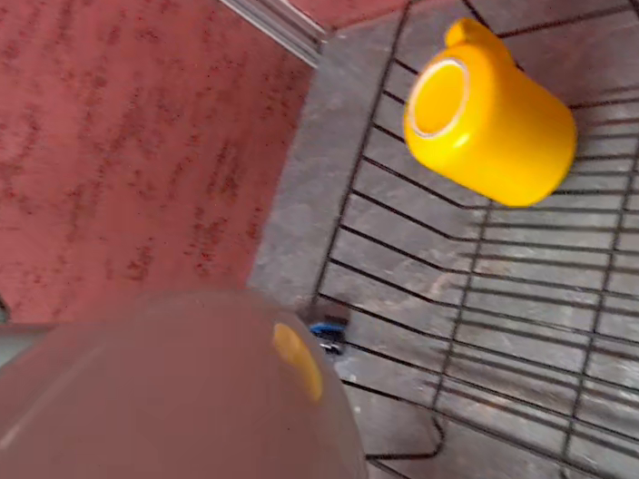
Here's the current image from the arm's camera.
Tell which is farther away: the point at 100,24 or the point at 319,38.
the point at 319,38
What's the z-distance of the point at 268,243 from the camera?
about 750 mm
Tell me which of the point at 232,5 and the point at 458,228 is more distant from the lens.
the point at 232,5
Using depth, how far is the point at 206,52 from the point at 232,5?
about 66 mm
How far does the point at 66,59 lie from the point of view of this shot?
about 690 mm
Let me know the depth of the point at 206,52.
about 783 mm
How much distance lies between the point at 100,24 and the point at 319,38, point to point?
about 280 mm
